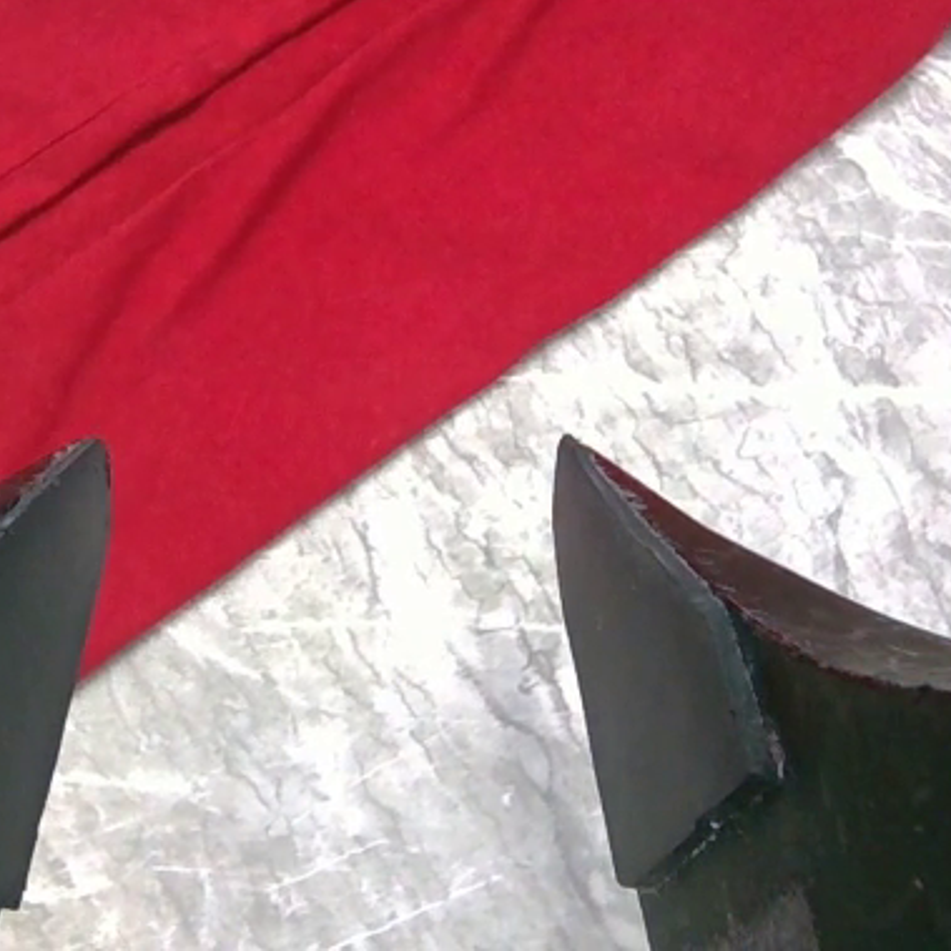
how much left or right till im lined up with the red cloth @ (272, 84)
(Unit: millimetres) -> left: 25 mm
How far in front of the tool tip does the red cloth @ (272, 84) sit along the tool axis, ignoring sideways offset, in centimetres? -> 18.7 cm
